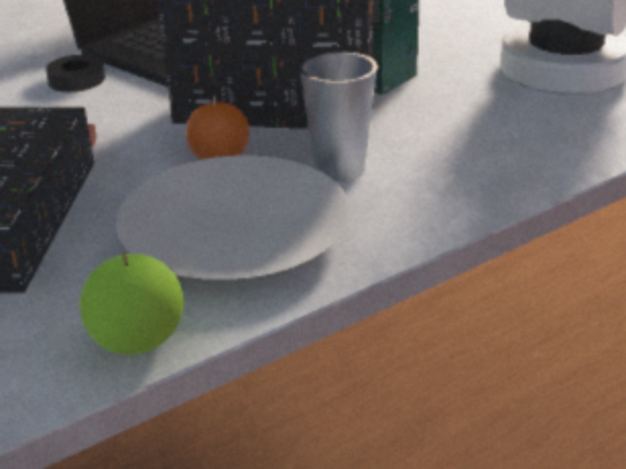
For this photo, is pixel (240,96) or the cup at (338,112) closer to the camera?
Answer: The cup at (338,112)
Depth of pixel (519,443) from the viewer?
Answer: 1740 mm
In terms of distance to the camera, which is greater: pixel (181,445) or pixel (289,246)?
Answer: Pixel (181,445)
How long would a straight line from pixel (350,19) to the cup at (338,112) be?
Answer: 119 mm
